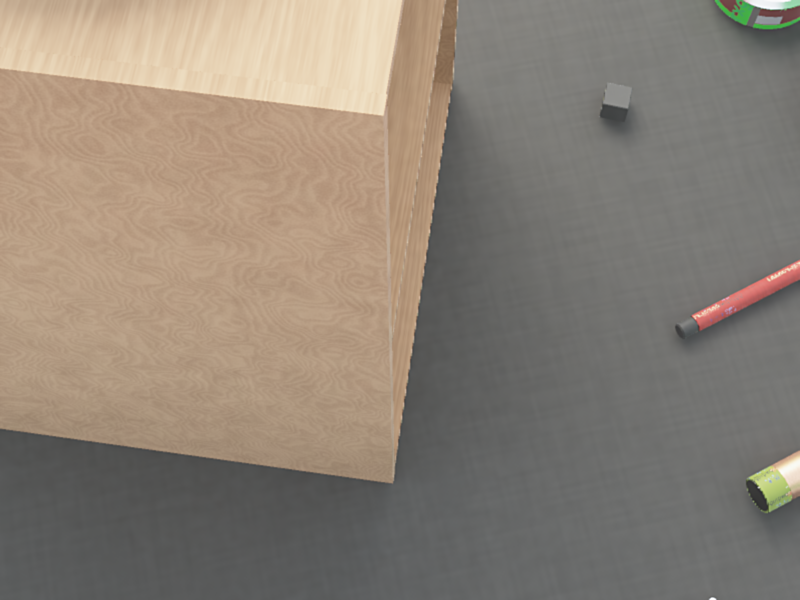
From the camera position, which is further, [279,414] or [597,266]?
[597,266]

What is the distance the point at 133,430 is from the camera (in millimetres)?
859

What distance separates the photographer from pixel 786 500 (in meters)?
0.86

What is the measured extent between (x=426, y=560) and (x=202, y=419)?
181 mm

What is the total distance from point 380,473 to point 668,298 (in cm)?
24.9

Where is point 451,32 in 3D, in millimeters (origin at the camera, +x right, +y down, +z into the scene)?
(37, -194, 941)

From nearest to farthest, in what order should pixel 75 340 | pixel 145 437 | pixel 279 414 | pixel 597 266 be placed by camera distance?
pixel 75 340, pixel 279 414, pixel 145 437, pixel 597 266

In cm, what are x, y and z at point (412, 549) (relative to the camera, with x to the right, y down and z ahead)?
(0.8, 16.7, 87.0)

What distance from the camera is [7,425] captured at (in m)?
0.89

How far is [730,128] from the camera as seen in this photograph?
99.7cm

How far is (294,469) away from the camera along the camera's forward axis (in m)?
0.89

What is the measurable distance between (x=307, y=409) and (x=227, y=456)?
0.14 m

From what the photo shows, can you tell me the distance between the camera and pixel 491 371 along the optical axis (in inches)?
36.20

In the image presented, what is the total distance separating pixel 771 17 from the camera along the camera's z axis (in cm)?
101.3

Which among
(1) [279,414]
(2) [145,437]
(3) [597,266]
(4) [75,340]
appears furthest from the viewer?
(3) [597,266]

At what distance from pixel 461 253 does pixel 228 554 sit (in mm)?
274

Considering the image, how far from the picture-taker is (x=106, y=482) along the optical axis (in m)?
0.89

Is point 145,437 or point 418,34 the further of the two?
point 145,437

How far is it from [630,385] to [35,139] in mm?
528

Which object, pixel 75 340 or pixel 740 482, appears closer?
pixel 75 340

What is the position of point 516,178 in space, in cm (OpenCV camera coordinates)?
(8.8, -9.2, 98.0)

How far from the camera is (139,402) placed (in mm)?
799

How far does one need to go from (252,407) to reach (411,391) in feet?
0.55
